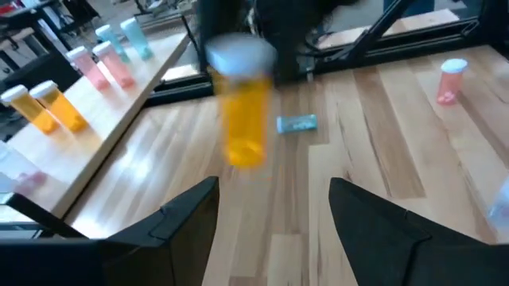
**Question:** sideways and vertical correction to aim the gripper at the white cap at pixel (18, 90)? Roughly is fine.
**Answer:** left by 12 in; up by 0 in

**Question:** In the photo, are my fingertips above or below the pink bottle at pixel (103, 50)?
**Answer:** below

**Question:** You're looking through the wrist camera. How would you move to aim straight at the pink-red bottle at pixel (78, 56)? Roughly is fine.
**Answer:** left by 11 in; up by 2 in

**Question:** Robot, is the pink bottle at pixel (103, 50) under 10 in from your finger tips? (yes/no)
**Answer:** no

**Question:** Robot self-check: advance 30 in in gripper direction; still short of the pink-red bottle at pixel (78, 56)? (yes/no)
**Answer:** no

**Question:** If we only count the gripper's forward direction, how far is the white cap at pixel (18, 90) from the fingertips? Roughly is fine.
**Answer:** 9 in

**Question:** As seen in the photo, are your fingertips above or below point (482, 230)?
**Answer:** above

